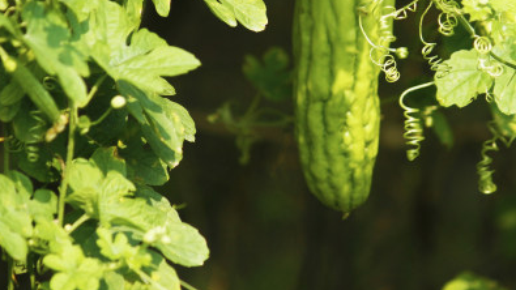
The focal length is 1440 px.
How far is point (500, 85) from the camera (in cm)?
87.7
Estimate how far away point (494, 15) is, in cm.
88.2
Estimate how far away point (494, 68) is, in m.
0.878
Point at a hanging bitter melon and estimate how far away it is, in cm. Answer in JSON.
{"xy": [335, 43], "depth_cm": 98.0}
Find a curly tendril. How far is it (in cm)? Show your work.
Position in the image: (413, 123)
Opposite edges: (413, 160), (414, 86)
Apparent size = sqrt((414 - 413)**2 + (160 - 86)**2) = 74 px
Physical size ~ 4.8 cm
Distance from the camera = focal length * physical size / apparent size = 1440 * 4.8 / 74 = 93.4 cm
